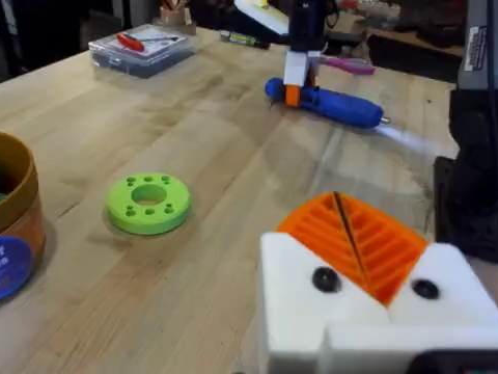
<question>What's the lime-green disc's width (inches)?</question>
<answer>Approximately 3.3 inches.</answer>
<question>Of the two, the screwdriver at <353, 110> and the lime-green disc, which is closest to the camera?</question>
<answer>The lime-green disc.</answer>
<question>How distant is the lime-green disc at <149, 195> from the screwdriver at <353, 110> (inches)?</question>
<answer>Approximately 14.4 inches.</answer>
